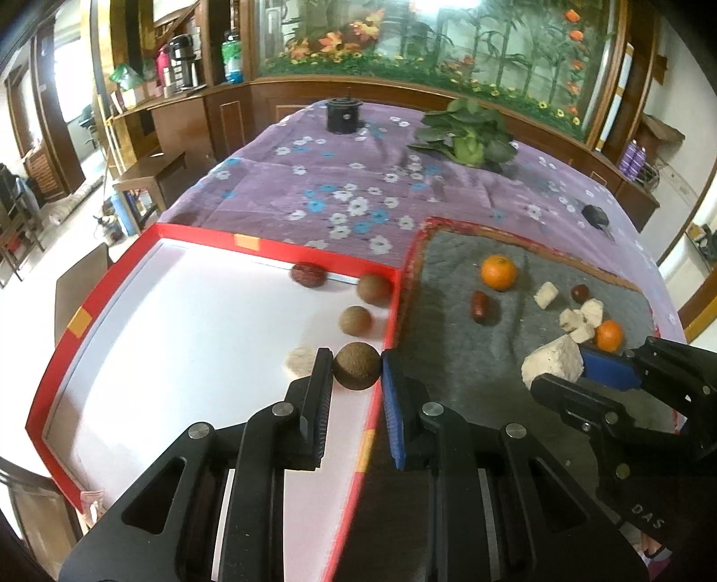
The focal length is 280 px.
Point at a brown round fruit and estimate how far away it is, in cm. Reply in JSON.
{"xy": [356, 370], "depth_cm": 10.8}
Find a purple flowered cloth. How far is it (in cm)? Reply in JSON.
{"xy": [341, 188], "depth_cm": 32.3}
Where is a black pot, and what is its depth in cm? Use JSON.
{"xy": [343, 114], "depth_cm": 41.8}
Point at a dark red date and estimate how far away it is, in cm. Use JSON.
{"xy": [307, 273], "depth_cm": 21.7}
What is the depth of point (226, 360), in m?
0.17
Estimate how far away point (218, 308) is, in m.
0.20
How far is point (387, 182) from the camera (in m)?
0.34
